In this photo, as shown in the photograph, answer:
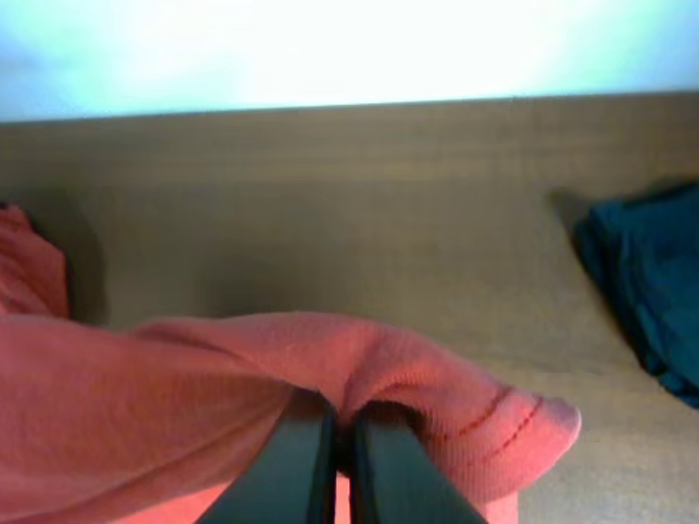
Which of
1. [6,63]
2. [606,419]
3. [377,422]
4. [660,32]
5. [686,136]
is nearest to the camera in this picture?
[377,422]

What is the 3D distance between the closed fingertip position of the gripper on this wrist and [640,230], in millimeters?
559

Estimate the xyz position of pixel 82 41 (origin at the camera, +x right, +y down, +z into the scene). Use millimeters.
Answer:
(-402, -332, 696)

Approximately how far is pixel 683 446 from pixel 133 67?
894mm

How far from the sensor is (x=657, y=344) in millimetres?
499

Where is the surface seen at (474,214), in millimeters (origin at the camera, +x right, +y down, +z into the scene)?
(173, -66, 659)

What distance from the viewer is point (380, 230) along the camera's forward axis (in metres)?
0.669

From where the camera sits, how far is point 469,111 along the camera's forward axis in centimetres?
73.5

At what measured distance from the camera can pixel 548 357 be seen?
565 millimetres

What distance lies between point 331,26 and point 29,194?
0.584 metres

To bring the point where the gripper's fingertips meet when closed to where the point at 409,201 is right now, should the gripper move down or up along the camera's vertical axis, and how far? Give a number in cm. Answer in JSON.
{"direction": "up", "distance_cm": 12.1}

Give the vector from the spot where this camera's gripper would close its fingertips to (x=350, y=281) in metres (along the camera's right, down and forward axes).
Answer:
(0.003, -0.008, 0.548)

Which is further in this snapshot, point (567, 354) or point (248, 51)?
point (248, 51)

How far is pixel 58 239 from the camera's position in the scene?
0.745m

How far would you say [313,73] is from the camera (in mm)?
723

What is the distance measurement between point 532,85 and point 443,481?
76.4 cm

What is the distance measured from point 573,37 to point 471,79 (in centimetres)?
14.3

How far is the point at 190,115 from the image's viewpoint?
819 millimetres

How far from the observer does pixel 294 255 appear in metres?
0.671

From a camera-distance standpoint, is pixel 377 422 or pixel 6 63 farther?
pixel 6 63

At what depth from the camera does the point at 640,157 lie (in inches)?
25.97

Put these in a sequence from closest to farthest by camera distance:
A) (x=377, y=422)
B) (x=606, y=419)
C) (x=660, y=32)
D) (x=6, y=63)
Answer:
1. (x=377, y=422)
2. (x=606, y=419)
3. (x=660, y=32)
4. (x=6, y=63)

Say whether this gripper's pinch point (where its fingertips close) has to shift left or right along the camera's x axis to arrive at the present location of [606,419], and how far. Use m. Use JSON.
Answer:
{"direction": "right", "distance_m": 0.288}

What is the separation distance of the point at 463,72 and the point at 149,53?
0.475 m

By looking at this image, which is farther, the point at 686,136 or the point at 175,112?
the point at 175,112

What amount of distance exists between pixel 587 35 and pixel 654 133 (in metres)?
0.172

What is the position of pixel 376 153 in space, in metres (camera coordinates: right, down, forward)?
(0.041, -0.167, 0.727)
